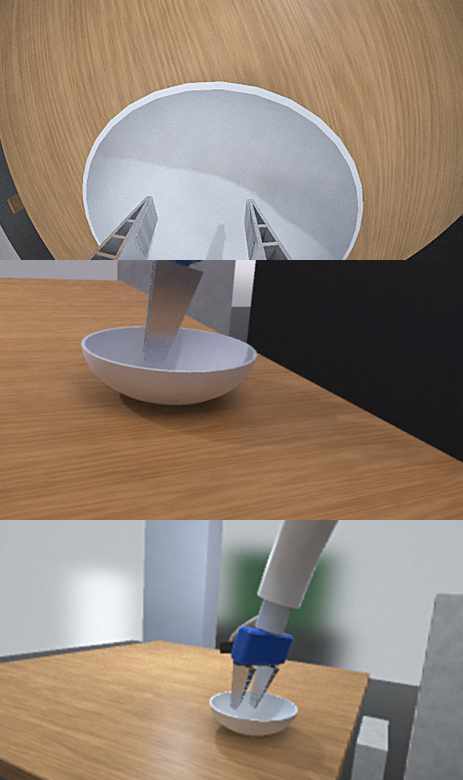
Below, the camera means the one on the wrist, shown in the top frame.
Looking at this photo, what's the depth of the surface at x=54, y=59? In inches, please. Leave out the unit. 4.8
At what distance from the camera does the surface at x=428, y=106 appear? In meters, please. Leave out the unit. 0.112
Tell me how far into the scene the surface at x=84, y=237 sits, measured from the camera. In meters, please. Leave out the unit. 0.153
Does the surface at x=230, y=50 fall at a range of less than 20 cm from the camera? yes
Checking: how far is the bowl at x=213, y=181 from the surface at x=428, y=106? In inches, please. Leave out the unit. 7.6
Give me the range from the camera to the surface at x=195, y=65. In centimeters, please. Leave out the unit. 11.9
